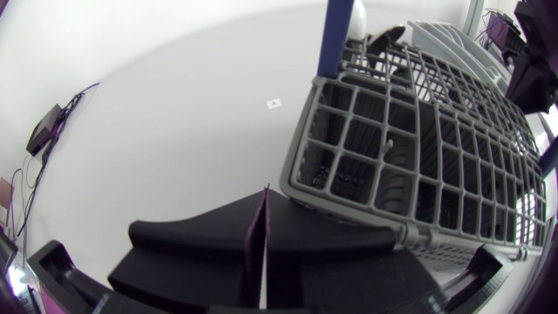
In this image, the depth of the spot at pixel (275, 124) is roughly 0.24 m.
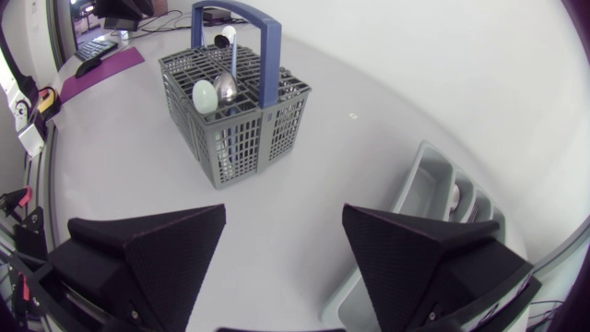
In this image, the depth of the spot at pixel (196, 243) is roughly 0.07 m.
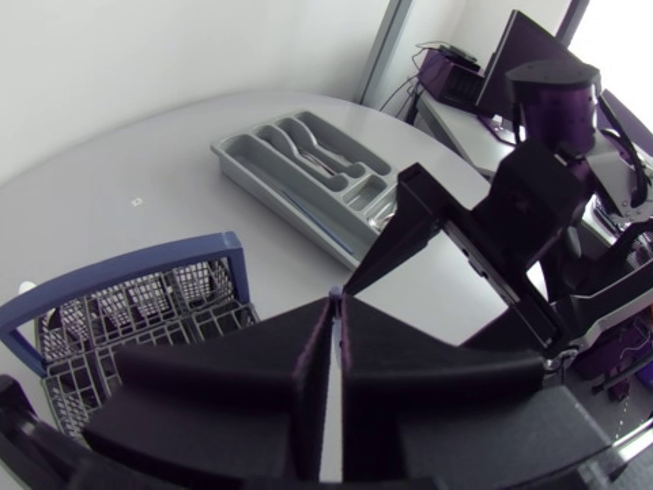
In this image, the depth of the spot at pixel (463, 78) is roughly 1.10 m.
